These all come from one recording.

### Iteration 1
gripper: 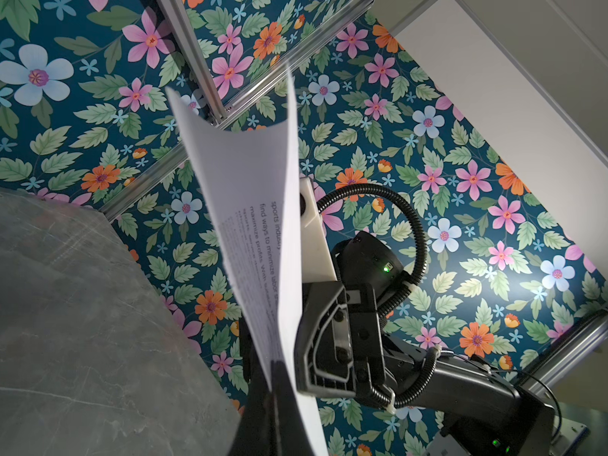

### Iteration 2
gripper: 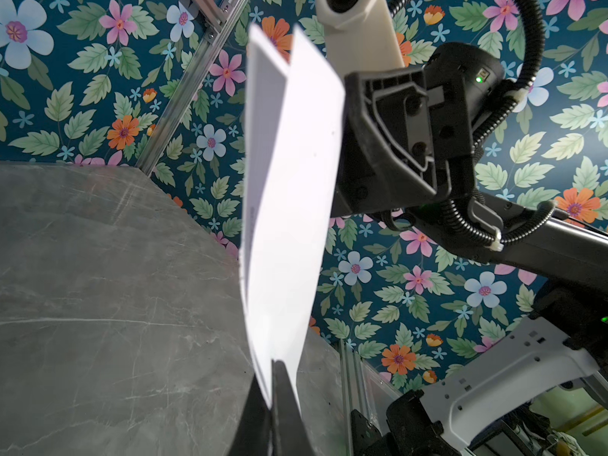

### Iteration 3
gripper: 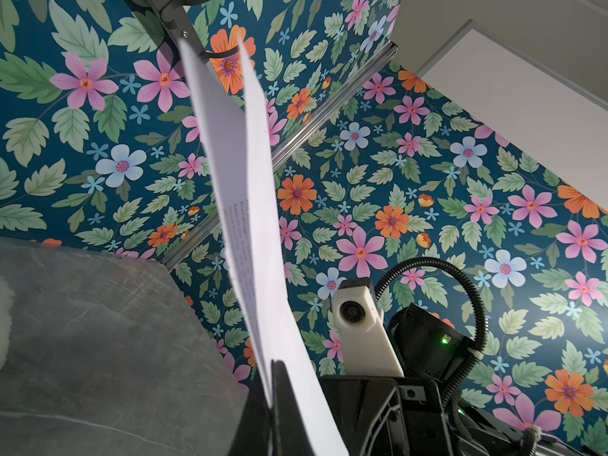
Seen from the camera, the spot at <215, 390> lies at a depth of 537 millimeters.
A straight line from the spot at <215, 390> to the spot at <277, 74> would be 662 millimeters long.
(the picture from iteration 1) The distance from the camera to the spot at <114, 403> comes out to 326 millimeters.
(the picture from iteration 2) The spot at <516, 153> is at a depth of 628 millimeters.
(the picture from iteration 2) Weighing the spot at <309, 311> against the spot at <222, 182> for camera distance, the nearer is the spot at <309, 311>.
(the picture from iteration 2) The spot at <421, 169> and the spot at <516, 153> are 653 millimeters apart.
